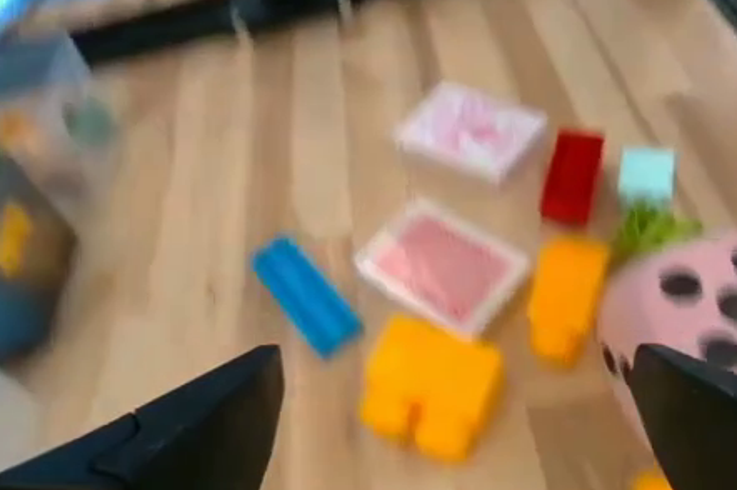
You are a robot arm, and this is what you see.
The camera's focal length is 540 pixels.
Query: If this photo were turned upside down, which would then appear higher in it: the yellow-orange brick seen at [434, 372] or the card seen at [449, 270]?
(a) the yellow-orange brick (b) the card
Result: (a) the yellow-orange brick
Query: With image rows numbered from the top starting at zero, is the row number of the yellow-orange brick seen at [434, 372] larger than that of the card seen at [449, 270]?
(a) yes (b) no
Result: (a) yes
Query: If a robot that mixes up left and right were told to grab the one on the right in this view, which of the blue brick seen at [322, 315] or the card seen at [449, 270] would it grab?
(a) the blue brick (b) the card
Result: (a) the blue brick
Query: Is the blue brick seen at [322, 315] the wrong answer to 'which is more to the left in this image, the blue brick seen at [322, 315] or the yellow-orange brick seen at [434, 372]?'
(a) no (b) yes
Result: (a) no
